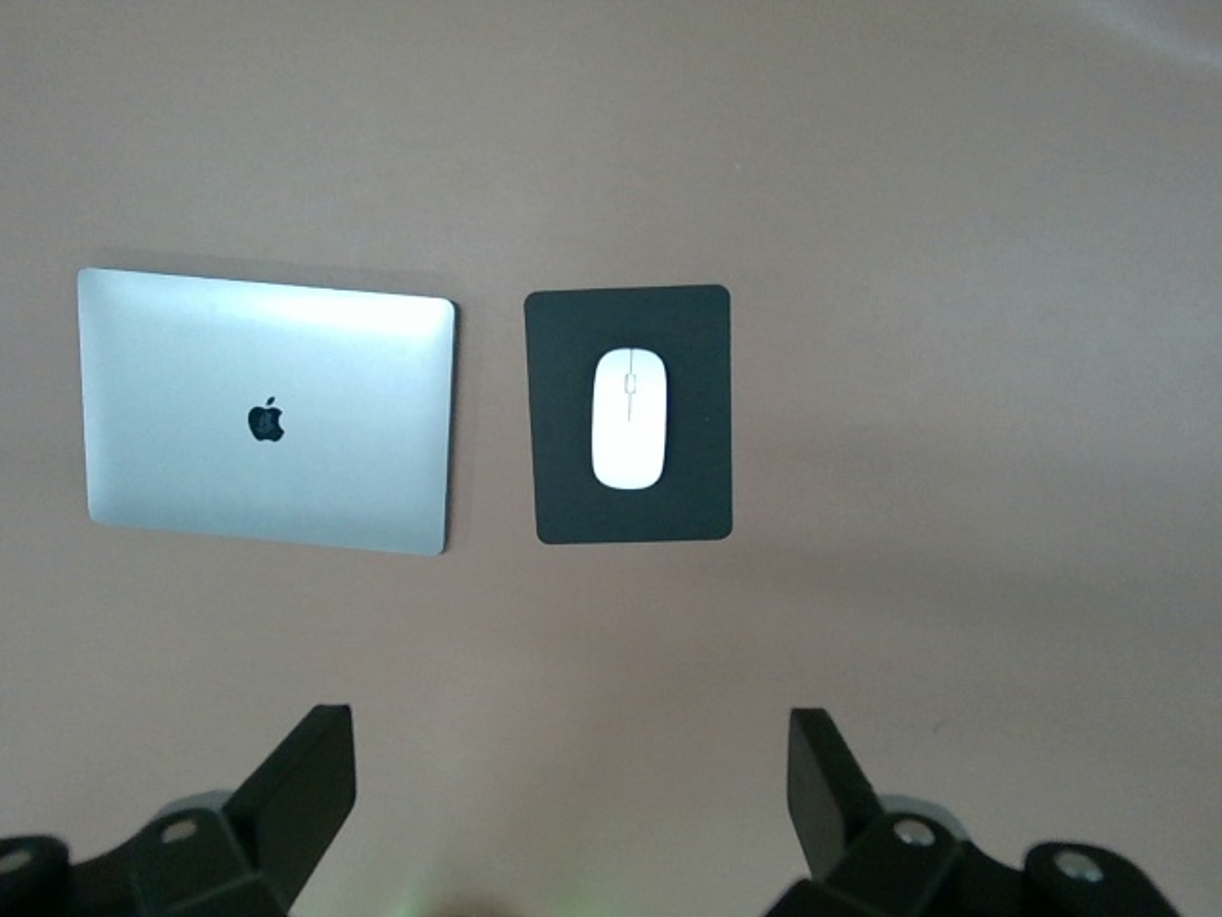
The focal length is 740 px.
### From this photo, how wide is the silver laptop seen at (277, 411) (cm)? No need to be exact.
21 centimetres

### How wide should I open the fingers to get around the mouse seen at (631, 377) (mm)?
59 millimetres

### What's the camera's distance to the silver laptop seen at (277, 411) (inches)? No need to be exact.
24 inches

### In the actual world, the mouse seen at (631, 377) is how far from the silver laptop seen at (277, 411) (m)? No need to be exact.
0.29 metres

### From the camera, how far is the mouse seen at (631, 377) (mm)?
583 millimetres

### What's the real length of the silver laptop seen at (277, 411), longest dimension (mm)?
306 millimetres

